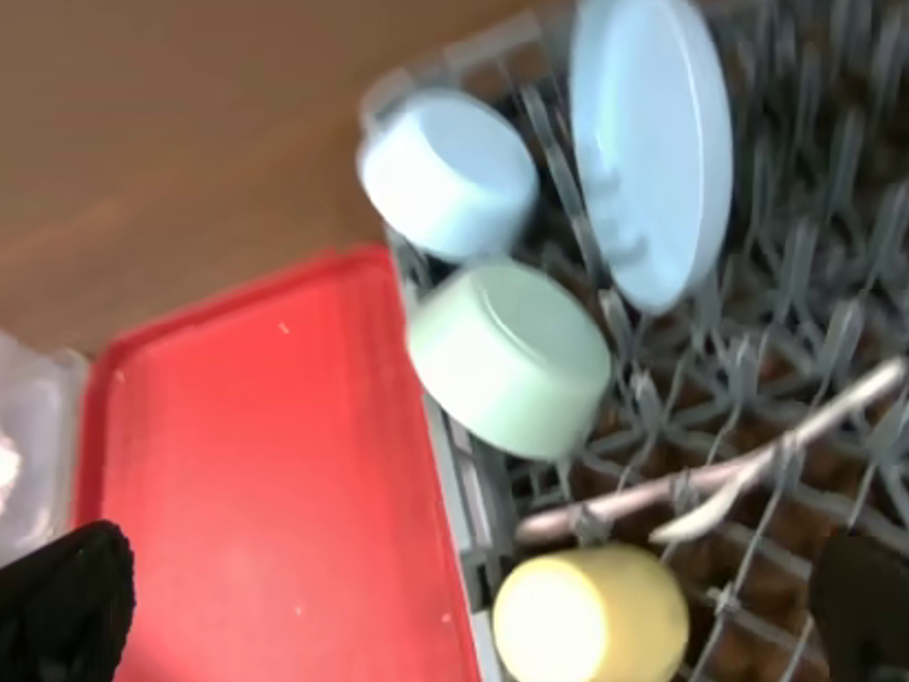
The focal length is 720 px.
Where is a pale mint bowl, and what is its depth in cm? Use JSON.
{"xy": [510, 352], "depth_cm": 35.6}
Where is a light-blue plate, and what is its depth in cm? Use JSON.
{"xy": [656, 122], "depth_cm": 42.3}
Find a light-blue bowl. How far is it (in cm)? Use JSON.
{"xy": [448, 179], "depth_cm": 43.2}
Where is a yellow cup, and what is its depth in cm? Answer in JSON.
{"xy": [587, 619], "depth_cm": 30.8}
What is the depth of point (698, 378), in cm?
43.5
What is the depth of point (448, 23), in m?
0.645
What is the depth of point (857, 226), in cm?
44.7
